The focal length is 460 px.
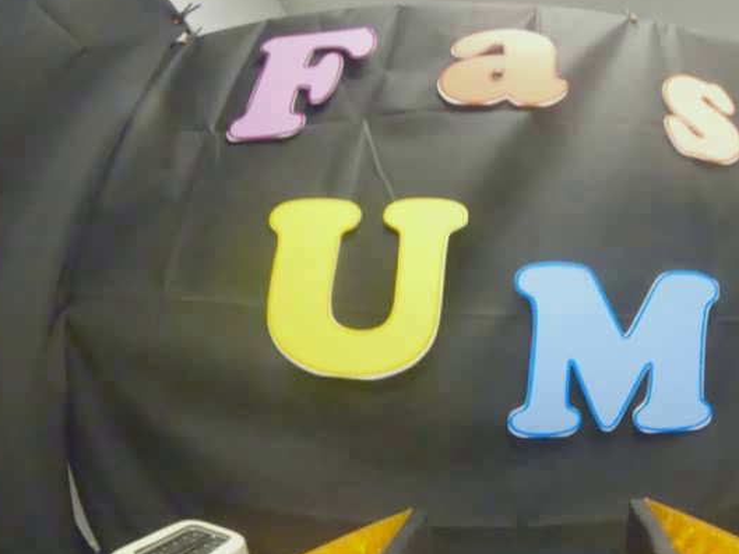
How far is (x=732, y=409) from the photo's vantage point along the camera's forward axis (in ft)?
1.785

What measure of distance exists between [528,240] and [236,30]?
1.010 m

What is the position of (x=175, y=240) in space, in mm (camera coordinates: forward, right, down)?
(860, -407, -88)

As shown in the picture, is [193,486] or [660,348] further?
[193,486]

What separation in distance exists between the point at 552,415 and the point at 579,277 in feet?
0.855

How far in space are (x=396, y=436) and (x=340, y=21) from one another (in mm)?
1027

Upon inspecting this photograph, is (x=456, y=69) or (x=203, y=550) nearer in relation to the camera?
(x=203, y=550)

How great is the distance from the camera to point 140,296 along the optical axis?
84.3 centimetres

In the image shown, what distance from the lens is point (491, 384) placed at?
660mm

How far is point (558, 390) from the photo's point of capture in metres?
0.631

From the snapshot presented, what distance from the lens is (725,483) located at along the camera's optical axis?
510mm

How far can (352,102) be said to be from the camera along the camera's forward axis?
84.9 cm

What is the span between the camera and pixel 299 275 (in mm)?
767

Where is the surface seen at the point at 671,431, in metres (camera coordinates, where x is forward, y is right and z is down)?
(0.566, 0.477, 0.292)

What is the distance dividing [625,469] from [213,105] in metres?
1.188

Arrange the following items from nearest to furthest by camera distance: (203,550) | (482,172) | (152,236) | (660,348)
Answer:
(203,550)
(660,348)
(482,172)
(152,236)

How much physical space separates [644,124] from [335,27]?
0.747 metres

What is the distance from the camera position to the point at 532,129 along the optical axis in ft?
2.428

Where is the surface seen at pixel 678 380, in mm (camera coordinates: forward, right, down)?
(582, 494, 192)

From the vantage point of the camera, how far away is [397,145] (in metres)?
0.798

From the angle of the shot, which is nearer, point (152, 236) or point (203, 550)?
point (203, 550)

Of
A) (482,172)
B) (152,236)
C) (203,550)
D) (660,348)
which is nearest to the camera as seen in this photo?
(203,550)

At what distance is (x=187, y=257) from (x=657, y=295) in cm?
86.7
